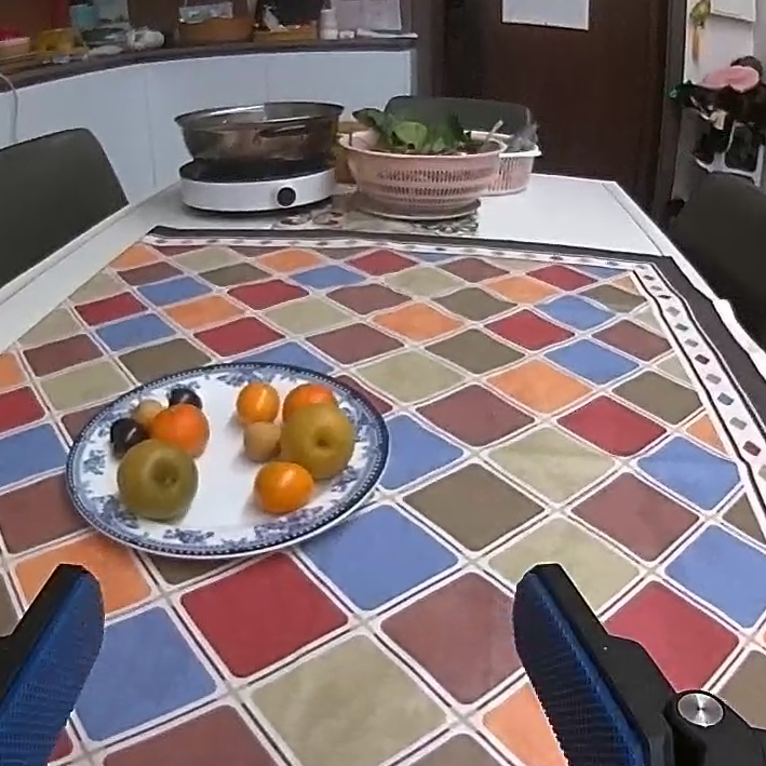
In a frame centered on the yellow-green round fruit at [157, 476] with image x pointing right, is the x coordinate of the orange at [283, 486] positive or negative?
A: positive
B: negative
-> A: positive
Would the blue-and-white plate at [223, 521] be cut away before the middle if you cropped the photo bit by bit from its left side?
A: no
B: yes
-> B: yes
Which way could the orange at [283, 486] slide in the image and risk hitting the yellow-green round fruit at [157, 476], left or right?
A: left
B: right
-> A: left
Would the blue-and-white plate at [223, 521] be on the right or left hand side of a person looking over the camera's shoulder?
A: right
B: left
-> B: left
